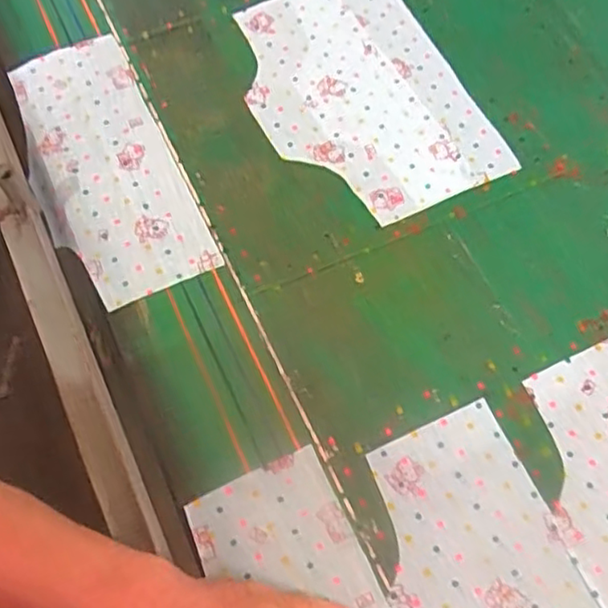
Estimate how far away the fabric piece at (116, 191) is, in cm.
64.6
